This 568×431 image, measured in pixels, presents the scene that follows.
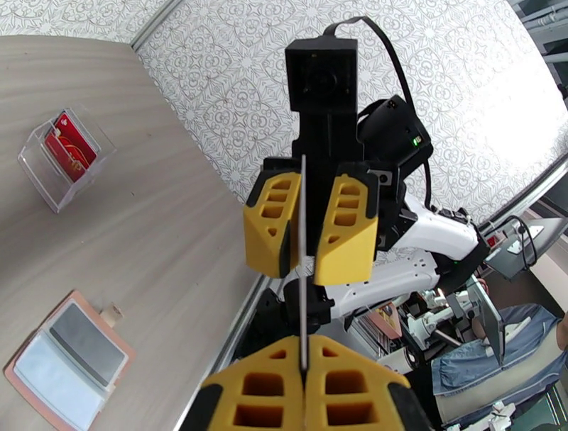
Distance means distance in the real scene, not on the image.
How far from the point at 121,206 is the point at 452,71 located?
30.25 inches

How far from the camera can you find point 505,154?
62.8 centimetres

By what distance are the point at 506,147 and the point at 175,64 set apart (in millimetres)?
931

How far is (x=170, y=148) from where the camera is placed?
623 millimetres

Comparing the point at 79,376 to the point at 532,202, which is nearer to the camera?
the point at 79,376

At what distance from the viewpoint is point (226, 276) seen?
1.839 ft

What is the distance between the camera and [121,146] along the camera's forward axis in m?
0.48

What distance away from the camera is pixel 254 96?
708mm

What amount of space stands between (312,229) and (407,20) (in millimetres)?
662

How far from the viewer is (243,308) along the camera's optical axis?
547 millimetres

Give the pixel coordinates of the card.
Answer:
[304,311]

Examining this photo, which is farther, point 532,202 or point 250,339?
point 532,202

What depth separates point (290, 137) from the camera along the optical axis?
0.73 metres

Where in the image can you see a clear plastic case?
(67, 157)

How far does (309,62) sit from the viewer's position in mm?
158

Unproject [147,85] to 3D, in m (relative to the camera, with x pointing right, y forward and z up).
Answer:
(-0.391, 0.678, 0.336)

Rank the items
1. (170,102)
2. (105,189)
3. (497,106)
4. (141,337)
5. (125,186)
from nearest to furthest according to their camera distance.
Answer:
1. (141,337)
2. (105,189)
3. (125,186)
4. (497,106)
5. (170,102)

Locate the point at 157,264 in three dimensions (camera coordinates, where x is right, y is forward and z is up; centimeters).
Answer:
(-21.0, 42.4, -8.4)

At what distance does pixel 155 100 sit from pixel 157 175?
0.874 ft
